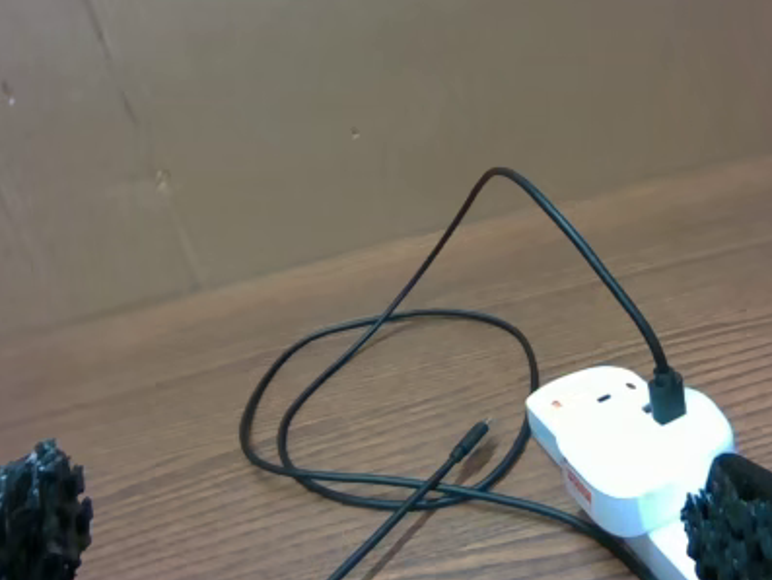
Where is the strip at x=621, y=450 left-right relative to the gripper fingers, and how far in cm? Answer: Right: 9.1cm
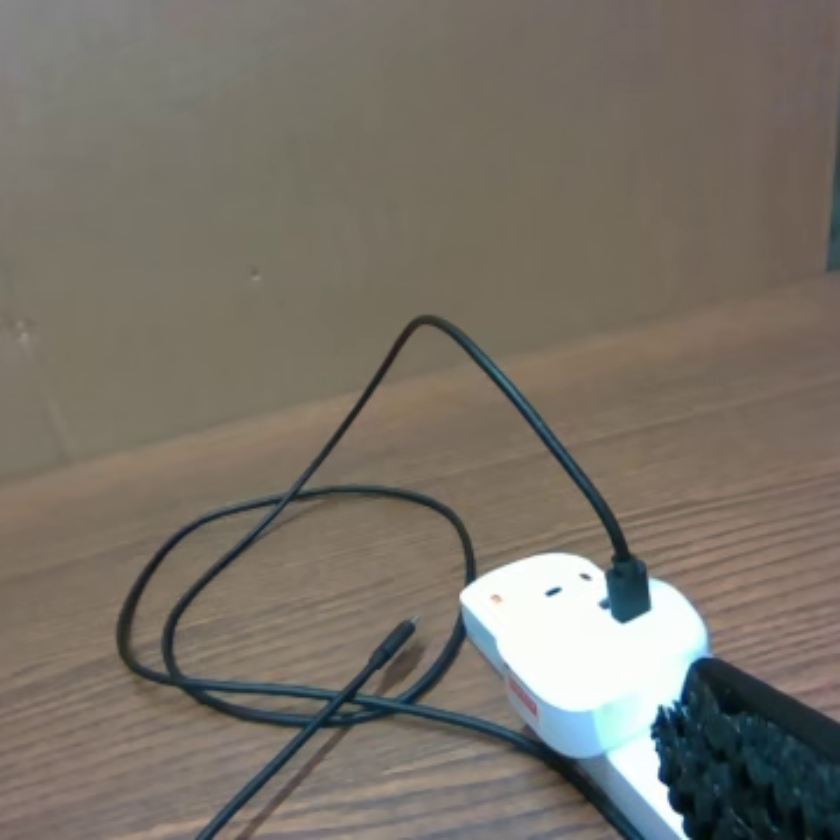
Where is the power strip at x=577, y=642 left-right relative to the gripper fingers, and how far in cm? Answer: Right: 9.1cm
